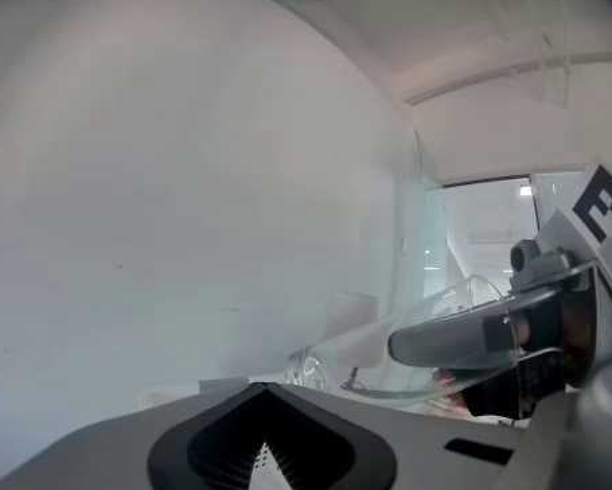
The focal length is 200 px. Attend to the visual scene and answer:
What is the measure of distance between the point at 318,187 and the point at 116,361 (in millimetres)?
774

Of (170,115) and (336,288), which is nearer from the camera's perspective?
(170,115)

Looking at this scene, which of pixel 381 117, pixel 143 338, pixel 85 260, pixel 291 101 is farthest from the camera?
pixel 381 117

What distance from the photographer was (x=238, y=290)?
48.7cm

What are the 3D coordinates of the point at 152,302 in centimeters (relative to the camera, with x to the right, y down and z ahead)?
(-32.5, 11.5, 34.3)

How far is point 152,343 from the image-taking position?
32.6cm

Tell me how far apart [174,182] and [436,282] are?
6.340 feet

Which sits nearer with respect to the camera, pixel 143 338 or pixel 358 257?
pixel 143 338

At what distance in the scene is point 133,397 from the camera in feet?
0.881

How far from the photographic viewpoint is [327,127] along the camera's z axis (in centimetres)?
81.2

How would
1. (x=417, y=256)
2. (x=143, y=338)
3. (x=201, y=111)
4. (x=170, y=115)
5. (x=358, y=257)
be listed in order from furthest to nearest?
(x=417, y=256) → (x=358, y=257) → (x=201, y=111) → (x=170, y=115) → (x=143, y=338)

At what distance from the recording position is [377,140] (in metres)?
1.107

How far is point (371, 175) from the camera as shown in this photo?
1.008 meters

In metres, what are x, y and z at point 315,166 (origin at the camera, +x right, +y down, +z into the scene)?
(0.038, -0.281, 0.731)

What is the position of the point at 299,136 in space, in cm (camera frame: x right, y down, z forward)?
(-1.3, -38.0, 69.5)

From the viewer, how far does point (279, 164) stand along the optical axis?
2.035 ft

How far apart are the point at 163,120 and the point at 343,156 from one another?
0.677 metres

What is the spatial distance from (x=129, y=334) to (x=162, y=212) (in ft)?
0.927

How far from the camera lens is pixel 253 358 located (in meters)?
0.489

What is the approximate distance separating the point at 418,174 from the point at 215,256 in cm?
150.6

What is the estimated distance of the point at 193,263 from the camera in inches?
16.43

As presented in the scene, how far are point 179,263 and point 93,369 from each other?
313 millimetres
